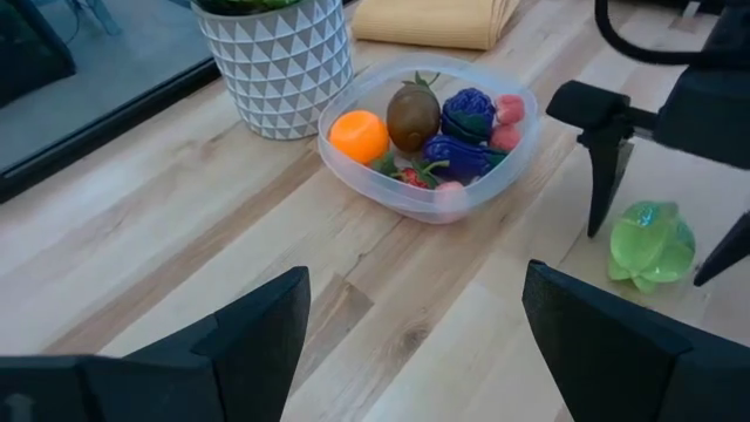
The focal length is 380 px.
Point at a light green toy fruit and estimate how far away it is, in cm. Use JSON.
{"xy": [652, 242], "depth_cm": 24.4}
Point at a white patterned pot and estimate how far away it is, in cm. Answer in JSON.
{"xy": [279, 48], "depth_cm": 31.7}
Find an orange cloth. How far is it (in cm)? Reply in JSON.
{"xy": [462, 24], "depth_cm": 45.7}
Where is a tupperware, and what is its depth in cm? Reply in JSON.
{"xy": [438, 206], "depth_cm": 28.0}
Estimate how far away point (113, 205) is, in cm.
35.9
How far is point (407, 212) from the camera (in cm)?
29.5
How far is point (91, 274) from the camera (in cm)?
31.2
